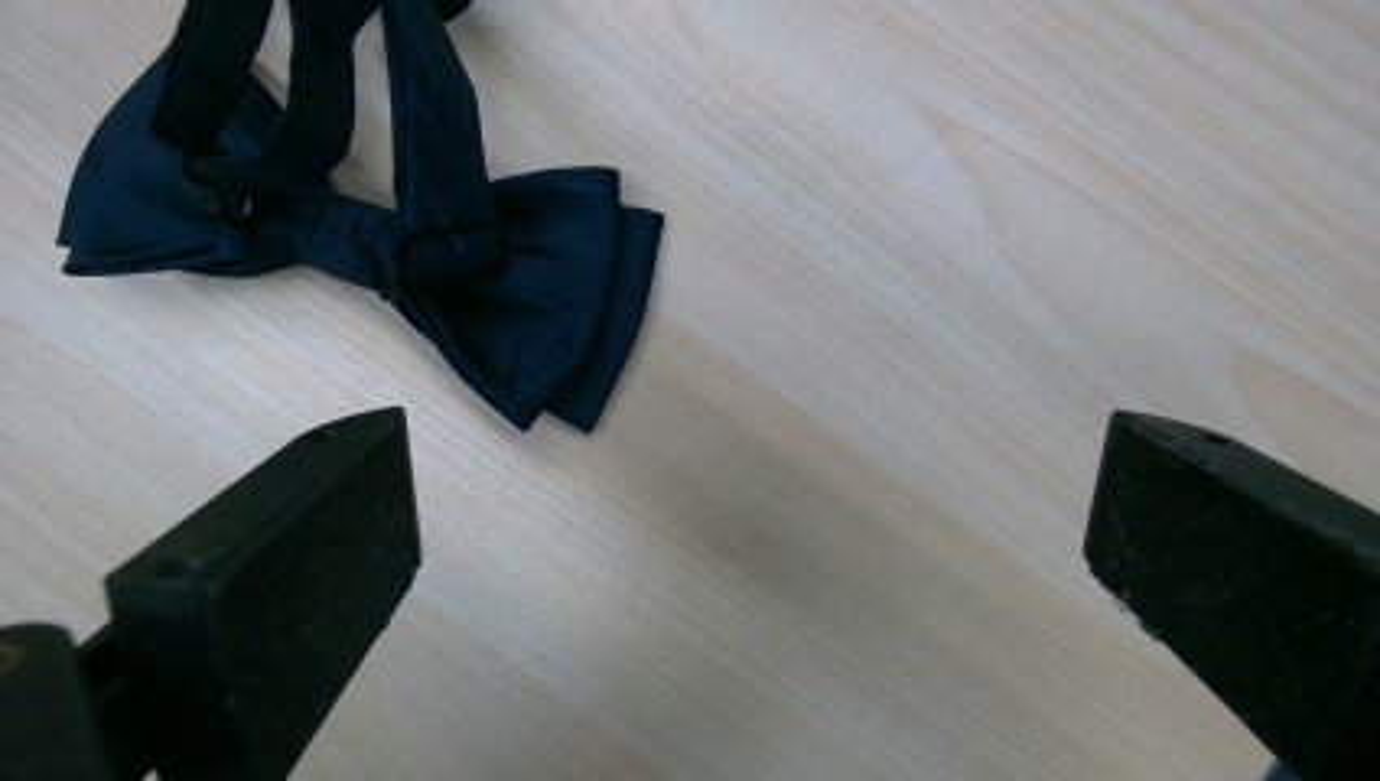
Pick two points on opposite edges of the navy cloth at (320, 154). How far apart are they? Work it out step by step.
True size ≈ 11.1 cm
Opposite edges: (132, 90), (652, 268)
Apparent size = √((652 − 132)² + (268 − 90)²) = 550 px
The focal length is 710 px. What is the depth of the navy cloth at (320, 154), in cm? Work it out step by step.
Depth = focal length × true size ÷ apparent size = 710 × 11.1 ÷ 550 = 14.3 cm
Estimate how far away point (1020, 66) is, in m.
0.154
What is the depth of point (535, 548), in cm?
15.3
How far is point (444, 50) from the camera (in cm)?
12.4
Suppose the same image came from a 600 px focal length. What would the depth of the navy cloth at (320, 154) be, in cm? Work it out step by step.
Depth = focal length × true size ÷ apparent size = 600 × 11.1 ÷ 550 = 12.1 cm
